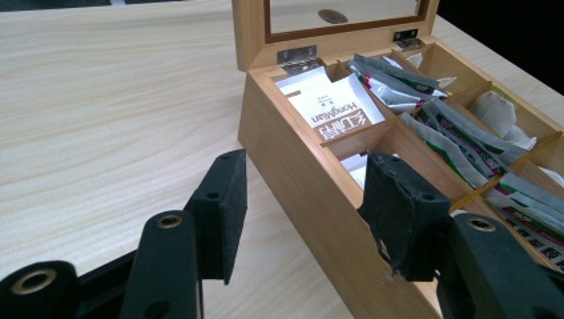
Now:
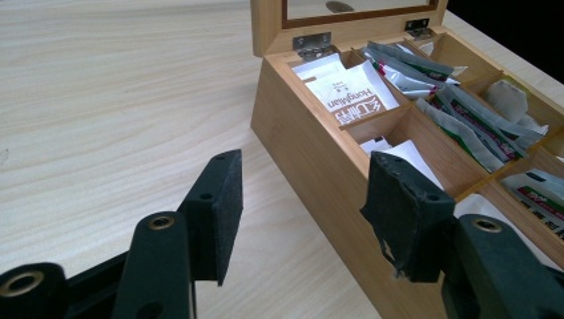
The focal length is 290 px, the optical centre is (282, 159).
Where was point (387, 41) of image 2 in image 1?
[374, 53]
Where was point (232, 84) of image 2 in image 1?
[220, 95]
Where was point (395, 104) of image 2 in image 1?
[380, 118]
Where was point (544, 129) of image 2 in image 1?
[532, 141]
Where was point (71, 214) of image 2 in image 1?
[51, 232]
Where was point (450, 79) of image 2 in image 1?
[437, 91]
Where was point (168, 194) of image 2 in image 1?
[152, 210]
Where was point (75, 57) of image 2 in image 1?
[62, 70]
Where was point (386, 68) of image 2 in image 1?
[372, 81]
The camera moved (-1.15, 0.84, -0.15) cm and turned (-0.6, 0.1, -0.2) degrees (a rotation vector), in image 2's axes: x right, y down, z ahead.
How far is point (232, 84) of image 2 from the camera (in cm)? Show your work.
In image 1: (220, 95)
Lens distortion: small
Corrected for the turn = (220, 95) rotated by (0.6, -0.1, 0.2) degrees = (220, 92)
Shift in x = 220 - 232 = -12 px
Pixels from centre = 220 - 282 = -62 px
Depth = (focal length * move right - pixels from centre * move ahead) / shift = (290 * (-1.15) - (-62) * (-0.15)) / (-12) = (-333.5 - 9.3) / (-12) = -342.8 / (-12) = 28.6 cm
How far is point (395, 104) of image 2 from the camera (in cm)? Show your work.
In image 1: (380, 118)
Lens distortion: small
Corrected for the turn = (380, 118) rotated by (0.6, -0.1, 0.2) degrees = (380, 115)
Shift in x = 380 - 395 = -15 px
Pixels from centre = 380 - 282 = 98 px
Depth = (focal length * move right - pixels from centre * move ahead) / shift = (290 * (-1.15) - 98 * (-0.15)) / (-15) = (-333.5 - (-14.7)) / (-15) = -318.8 / (-15) = 21.3 cm
